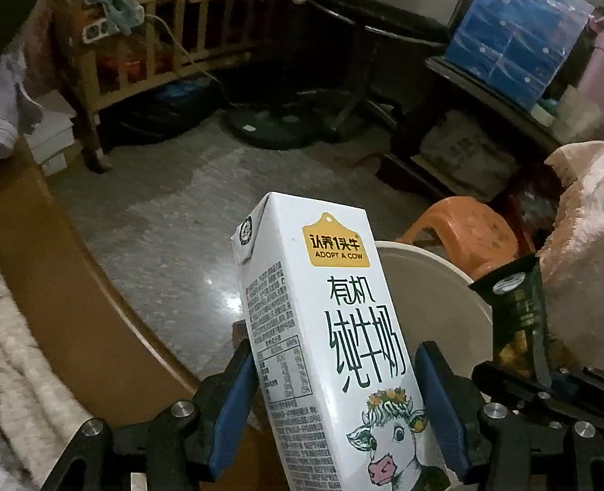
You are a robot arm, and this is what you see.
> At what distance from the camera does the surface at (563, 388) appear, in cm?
12.5
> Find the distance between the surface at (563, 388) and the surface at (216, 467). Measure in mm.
182
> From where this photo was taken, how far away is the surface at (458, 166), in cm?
82.0
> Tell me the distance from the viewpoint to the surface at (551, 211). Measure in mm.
723
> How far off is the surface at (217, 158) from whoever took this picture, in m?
0.962
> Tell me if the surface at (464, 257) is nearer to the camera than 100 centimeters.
Yes
